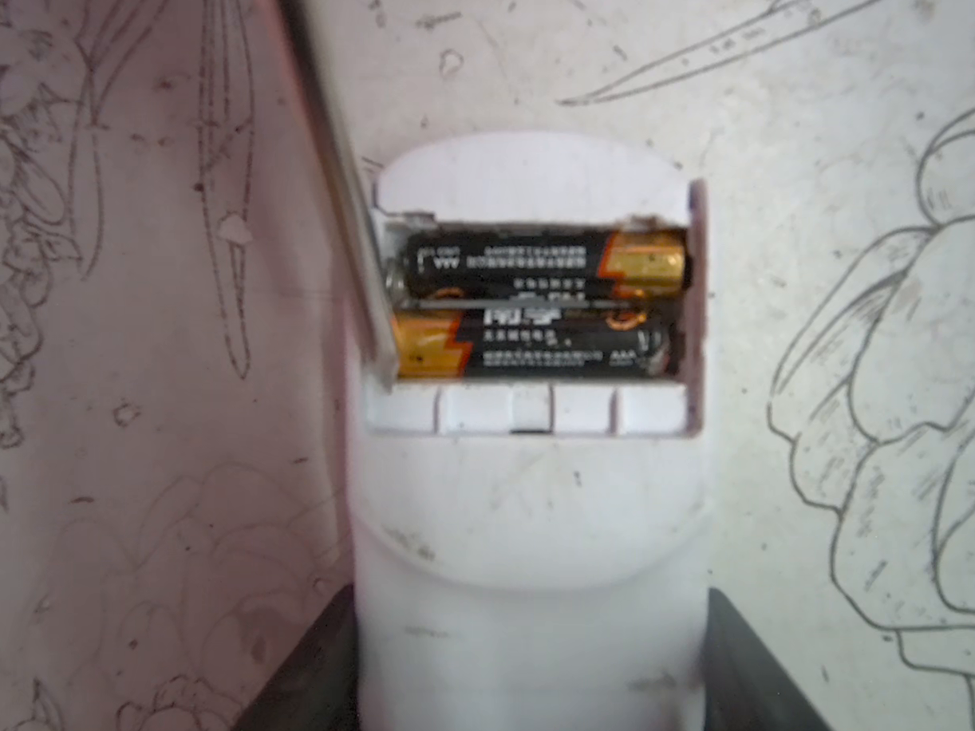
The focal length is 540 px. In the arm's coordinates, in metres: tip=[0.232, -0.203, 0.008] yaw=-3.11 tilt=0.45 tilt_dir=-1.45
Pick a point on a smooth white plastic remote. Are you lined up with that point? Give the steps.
Smooth white plastic remote: at (532, 551)
Going straight down, the gripper lands at: (525, 626)
Offset right in the image ~ 0.002 m
Offset up in the image ~ 0.020 m
Image right, in the arm's axes = (cos(yaw), sin(yaw)) = (cos(-3.11), sin(-3.11)) = (-1.000, -0.032)
Image up, in the arm's axes = (-sin(yaw), cos(yaw)) = (0.032, -1.000)
Move = offset right * image right + offset up * image up = 0.002 * (-1.000, -0.032) + 0.020 * (0.032, -1.000) = (-0.001, -0.020) m
New position = tip + move = (0.232, -0.203) + (-0.001, -0.020) = (0.231, -0.223) m
Length of the move = sqrt((-0.001)**2 + (-0.020)**2) = 0.02002 m
Lined up (within 0.02 m)? 0.02002 >= 0.02, so no
